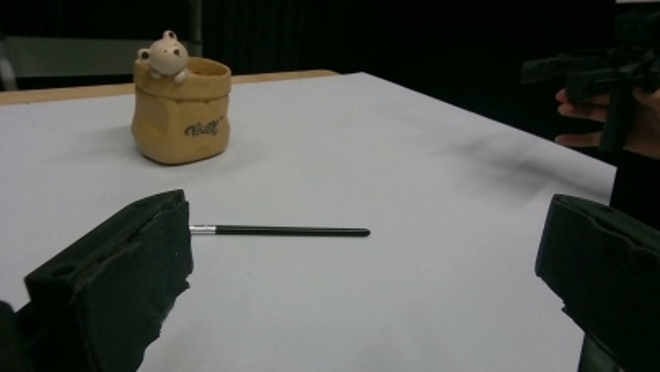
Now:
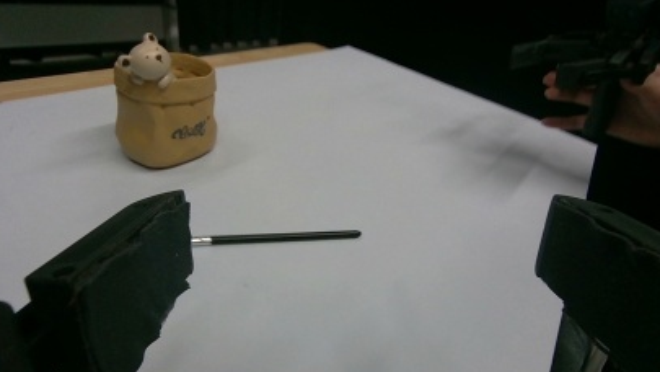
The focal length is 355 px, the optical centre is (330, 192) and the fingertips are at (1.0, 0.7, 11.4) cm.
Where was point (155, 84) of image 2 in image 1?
[172, 78]
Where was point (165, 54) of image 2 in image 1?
[183, 50]
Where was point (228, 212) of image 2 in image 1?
[236, 207]
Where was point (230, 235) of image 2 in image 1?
[236, 225]
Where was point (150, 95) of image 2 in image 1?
[166, 89]
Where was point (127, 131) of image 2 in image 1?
[142, 126]
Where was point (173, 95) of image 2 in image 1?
[188, 91]
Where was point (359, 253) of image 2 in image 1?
[367, 251]
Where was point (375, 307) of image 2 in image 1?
[382, 303]
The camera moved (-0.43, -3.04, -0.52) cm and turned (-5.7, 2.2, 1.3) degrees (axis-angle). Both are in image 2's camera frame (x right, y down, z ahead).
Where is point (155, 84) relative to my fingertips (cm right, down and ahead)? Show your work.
Match in image 1: (172, 78)
Lens distortion: small
Without the rotation = (172, 78) rotated by (5.7, -2.2, -1.3) degrees = (146, 39)
Disparity in y = 39 − 84 = -45 px
Pixels from centre = 39 − 192 = -153 px
Depth = (focal length × move down − pixels from centre × move ahead) / disparity = (355 × (-3.04) − (-153) × (-0.52)) / (-45) = (-1079.2 − 79.56) / (-45) = -1158.76 / (-45) = 25.8 cm
Right of the camera ≈ -12.9 cm
Down from the camera ≈ -8.0 cm
Offset = (right, down, depth) − fingertips = (-12.9, -8.0, 25.8) − (1.0, 0.7, 11.4) = (-13.9, -8.7, 14.4) cm
Between the fingers? no
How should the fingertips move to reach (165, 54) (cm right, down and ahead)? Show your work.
Match in image 1: (183, 50)
Lens distortion: small
Without the rotation = (183, 50) rotated by (5.7, -2.2, -1.3) degrees = (156, 8)
Disparity in y = 8 − 54 = -46 px
Pixels from centre = 8 − 192 = -184 px
Depth = (focal length × move down − pixels from centre × move ahead) / disparity = (355 × (-3.04) − (-184) × (-0.52)) / (-46) = (-1079.2 − 95.68) / (-46) = -1174.88 / (-46) = 25.5 cm
Right of the camera ≈ -12.0 cm
Down from the camera ≈ -10.0 cm
Offset = (right, down, depth) − fingertips = (-12.0, -10.0, 25.5) − (1.0, 0.7, 11.4) = (-13.0, -10.7, 14.1) cm
Between the fingers? no
